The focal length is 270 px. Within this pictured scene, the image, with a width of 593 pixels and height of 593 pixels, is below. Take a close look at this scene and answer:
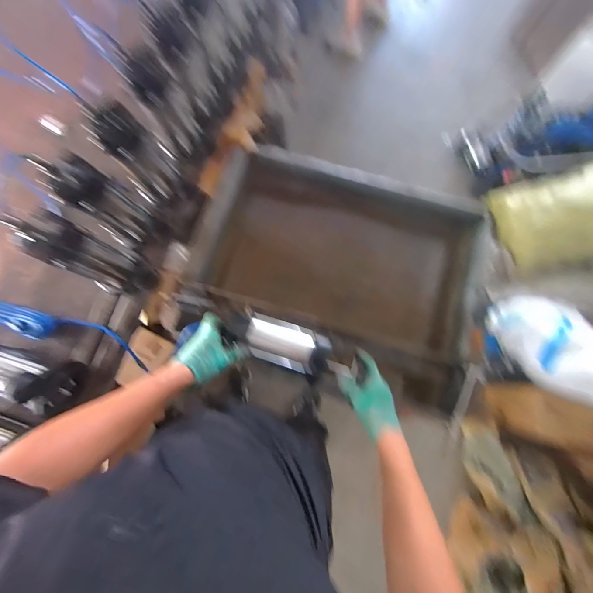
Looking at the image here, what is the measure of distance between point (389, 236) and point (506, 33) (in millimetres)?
1939

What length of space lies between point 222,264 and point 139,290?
229 mm

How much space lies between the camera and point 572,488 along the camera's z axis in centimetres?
112.3

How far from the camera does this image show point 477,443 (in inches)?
47.93

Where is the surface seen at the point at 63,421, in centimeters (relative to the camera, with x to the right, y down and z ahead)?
(-30.8, 16.5, 36.2)

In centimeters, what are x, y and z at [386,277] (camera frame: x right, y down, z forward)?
(26.0, -5.5, 79.6)

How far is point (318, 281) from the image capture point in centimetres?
85.9

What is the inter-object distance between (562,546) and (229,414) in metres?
1.316

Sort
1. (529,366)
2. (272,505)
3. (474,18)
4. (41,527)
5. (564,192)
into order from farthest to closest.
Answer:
(474,18) → (564,192) → (529,366) → (272,505) → (41,527)

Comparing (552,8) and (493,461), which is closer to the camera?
(493,461)

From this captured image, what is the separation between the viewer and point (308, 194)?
818 millimetres

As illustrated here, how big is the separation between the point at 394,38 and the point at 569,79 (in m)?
1.180

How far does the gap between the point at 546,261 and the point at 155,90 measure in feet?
5.338

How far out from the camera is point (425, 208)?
78.4 centimetres

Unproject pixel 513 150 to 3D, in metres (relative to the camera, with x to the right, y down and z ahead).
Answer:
(1.099, -0.740, 1.393)

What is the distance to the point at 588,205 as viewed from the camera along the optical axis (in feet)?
3.799

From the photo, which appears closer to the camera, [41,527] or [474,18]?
[41,527]

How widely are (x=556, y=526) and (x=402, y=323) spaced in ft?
3.001

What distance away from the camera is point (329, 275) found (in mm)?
852

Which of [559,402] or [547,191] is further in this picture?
[547,191]

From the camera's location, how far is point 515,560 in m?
1.040

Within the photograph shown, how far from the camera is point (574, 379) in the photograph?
1.041m

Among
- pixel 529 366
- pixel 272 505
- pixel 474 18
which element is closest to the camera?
pixel 272 505
